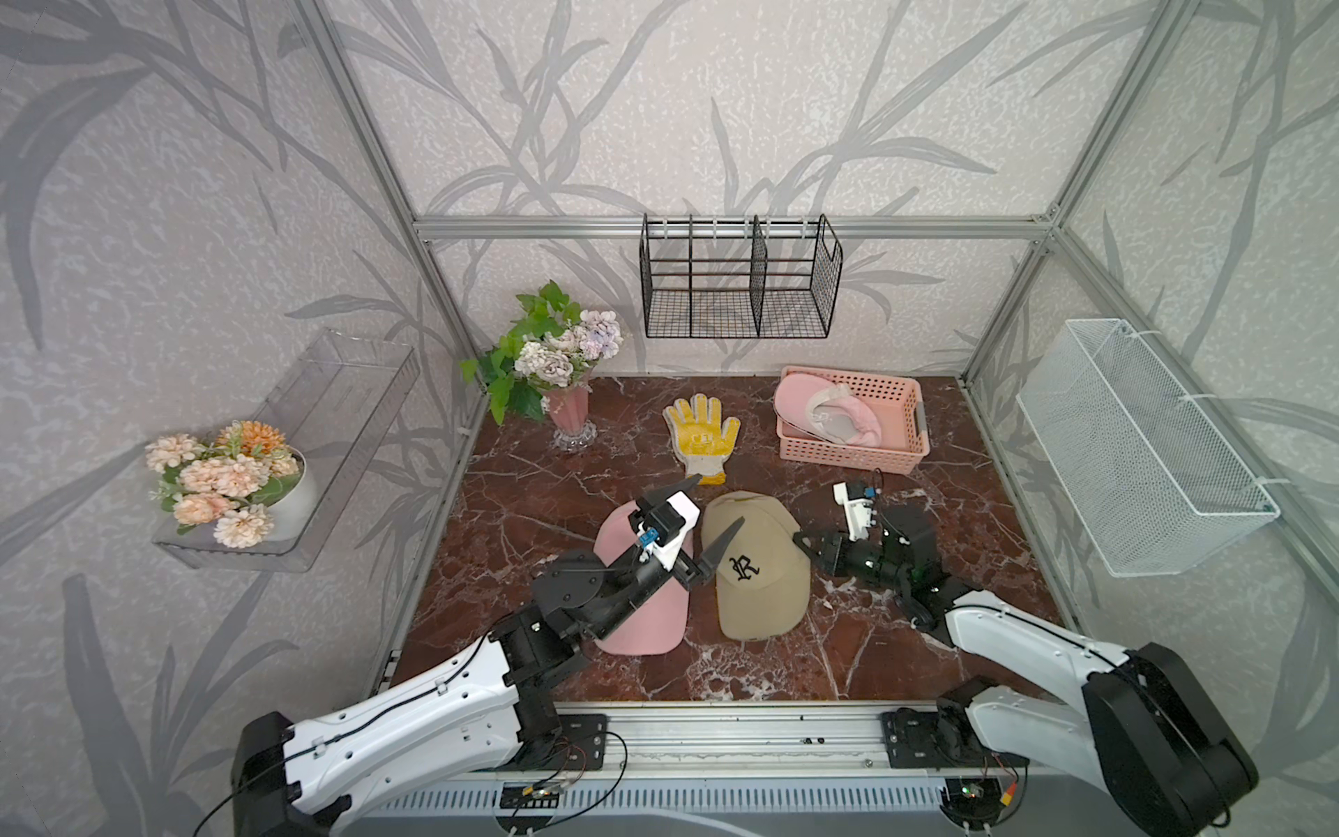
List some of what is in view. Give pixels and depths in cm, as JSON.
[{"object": "green and lilac flower bouquet", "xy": [548, 357], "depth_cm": 84.3}, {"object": "pink glass vase", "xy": [569, 406], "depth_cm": 98.9}]
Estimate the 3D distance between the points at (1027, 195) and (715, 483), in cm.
79.1
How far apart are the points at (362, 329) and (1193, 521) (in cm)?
119.5
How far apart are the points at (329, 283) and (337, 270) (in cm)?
2.8
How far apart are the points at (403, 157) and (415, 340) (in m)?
0.33
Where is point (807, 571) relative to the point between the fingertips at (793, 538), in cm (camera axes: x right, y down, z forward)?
1.7, 4.8, -2.4
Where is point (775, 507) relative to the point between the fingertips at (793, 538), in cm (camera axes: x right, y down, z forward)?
-2.6, -4.6, 2.5
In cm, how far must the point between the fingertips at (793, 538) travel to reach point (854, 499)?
12.5
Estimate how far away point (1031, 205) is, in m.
0.95
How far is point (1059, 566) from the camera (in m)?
0.98
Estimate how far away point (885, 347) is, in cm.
122.3
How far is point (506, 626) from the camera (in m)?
0.53
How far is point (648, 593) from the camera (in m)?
0.56
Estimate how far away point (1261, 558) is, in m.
0.63
